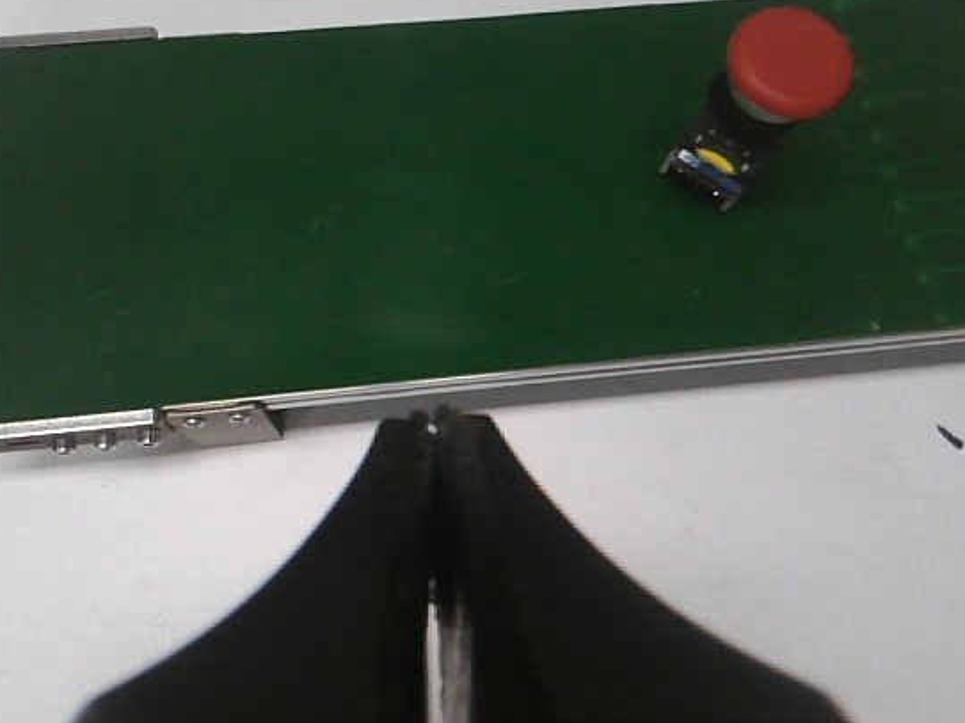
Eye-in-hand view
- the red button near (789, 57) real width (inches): 1.4
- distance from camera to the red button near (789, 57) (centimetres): 26.4
